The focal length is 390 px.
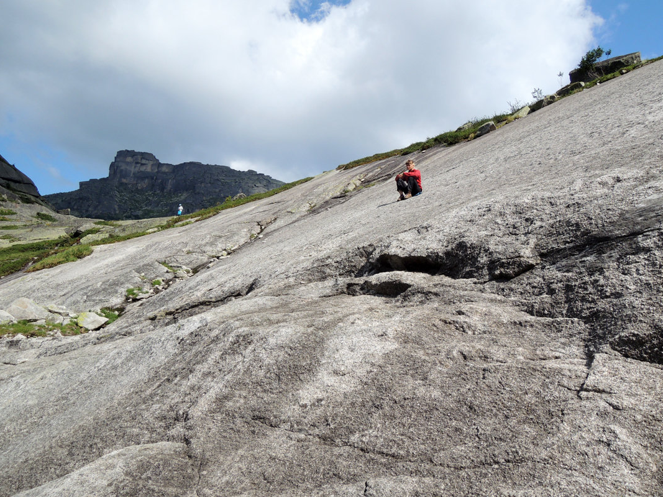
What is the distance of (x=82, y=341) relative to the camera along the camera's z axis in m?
11.6

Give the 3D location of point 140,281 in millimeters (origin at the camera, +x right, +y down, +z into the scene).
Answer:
(-9013, 1573, 18486)

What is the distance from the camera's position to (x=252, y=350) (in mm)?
6209

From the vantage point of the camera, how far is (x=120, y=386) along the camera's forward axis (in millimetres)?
7179

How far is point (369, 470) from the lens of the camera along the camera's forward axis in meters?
3.87

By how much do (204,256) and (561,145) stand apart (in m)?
17.7

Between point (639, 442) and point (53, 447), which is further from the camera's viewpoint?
point (53, 447)

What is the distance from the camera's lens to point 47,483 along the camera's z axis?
499 cm

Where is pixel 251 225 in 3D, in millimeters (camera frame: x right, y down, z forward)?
(-5246, -1486, 25529)

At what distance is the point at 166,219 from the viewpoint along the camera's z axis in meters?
42.3

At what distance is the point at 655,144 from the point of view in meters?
8.18

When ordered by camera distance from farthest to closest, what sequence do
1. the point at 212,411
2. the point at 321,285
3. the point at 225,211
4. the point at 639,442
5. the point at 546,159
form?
the point at 225,211, the point at 546,159, the point at 321,285, the point at 212,411, the point at 639,442

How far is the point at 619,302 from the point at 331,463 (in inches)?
154

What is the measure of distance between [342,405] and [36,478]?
4477mm

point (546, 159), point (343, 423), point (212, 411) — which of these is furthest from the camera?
point (546, 159)

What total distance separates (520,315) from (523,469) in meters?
2.62

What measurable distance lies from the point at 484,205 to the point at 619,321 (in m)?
4.79

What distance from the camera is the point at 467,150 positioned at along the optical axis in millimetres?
21864

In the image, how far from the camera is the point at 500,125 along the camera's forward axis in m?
27.5

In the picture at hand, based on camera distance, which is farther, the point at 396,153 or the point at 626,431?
the point at 396,153

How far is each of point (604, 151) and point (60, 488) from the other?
12017 millimetres

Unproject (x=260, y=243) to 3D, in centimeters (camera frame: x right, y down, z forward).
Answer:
(-355, -26, 1957)

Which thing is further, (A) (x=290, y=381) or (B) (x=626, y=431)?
(A) (x=290, y=381)
